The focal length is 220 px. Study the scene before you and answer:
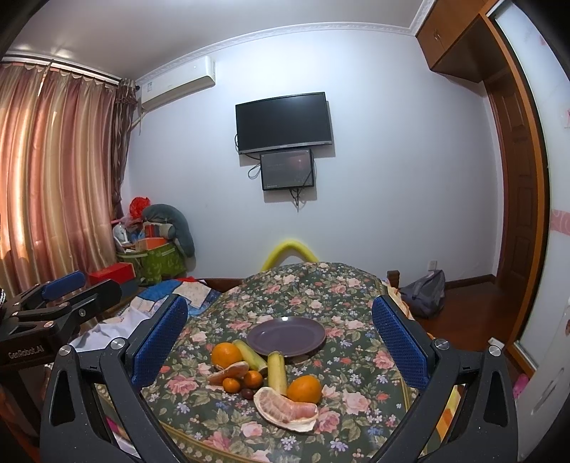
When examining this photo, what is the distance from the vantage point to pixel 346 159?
5.110ft

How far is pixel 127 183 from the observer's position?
195.6 cm

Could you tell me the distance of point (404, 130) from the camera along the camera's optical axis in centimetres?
141.0

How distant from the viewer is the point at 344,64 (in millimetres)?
1377

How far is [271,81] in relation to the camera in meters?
1.522

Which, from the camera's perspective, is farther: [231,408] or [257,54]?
[257,54]

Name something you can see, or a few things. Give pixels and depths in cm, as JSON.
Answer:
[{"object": "plate", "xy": [287, 337], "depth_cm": 51.7}, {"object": "fruit", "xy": [253, 380], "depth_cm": 34.7}]

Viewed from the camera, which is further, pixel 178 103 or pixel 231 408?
pixel 178 103

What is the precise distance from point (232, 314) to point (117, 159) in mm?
2107

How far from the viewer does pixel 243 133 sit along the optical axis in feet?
5.216

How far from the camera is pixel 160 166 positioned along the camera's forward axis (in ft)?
6.091

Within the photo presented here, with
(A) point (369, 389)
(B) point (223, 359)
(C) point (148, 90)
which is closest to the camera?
(A) point (369, 389)

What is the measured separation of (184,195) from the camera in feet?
6.093

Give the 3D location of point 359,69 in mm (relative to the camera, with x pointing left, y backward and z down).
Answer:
(-677, -1362, -1400)

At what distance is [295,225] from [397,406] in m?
1.530

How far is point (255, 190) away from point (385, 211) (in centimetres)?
104.5

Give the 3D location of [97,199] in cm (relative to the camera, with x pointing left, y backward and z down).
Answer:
(159.9, -144.9, -32.6)

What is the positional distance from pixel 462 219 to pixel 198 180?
2.381 m
